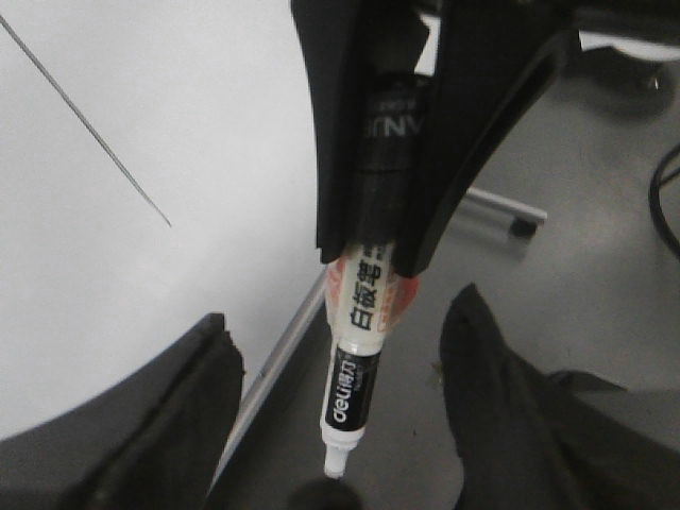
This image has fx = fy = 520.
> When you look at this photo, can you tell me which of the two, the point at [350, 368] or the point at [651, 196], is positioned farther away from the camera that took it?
The point at [651, 196]
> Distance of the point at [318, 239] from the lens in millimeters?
136 mm
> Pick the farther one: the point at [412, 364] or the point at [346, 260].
The point at [412, 364]
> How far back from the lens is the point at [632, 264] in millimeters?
1197 mm
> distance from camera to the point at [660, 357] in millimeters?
1081 mm
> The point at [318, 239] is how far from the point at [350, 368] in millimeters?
39 mm
